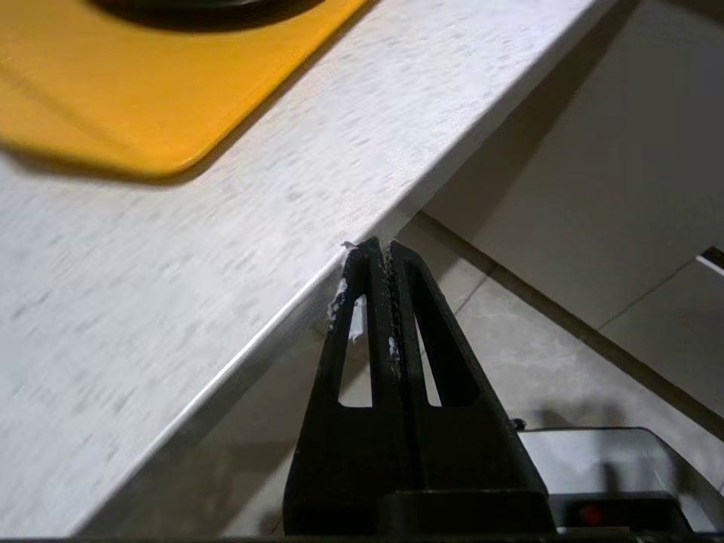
Nearer to camera: the tray at 120,91, or the point at 575,117? tray at 120,91
How far does the point at 670,67 lie from the point of view of this shot, in centimeters? 57.0
Looking at this photo, what's the depth of the point at 56,311, in centimeters? 21.2
How far away does the point at 31,41 sit from the point where this was shot, in centimeters? 27.6
How far is the point at 213,300 from me, looking through this camera, in centimeters? 21.6
In this picture, how far from the camera is the point at 226,320, in centimeters? 21.3
From this vantage point, how far off is the point at 468,243, in centimeters? 121.1
